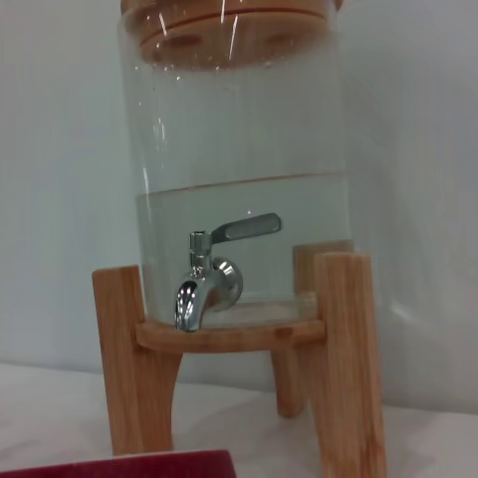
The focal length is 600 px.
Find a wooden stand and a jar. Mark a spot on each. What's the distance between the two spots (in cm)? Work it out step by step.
Wooden stand: at (325, 356), depth ≈ 36.9 cm
Jar: at (233, 102), depth ≈ 37.9 cm
Offset in the image plane ≈ 16.7 cm
Depth offset = 37.9 - 36.9 = 1.0 cm
Straight-line distance = √(offset in the image plane² + depth offset²) = √(16.7² + 1.0²) = 16.7 cm
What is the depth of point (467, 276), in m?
0.467
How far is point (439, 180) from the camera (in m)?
0.470
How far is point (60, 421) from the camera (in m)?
0.559
